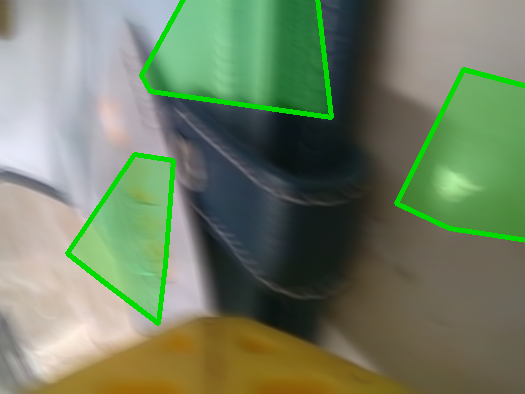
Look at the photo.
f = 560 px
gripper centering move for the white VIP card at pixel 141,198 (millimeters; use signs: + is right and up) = (-16, 7)
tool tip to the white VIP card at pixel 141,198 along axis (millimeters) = 35
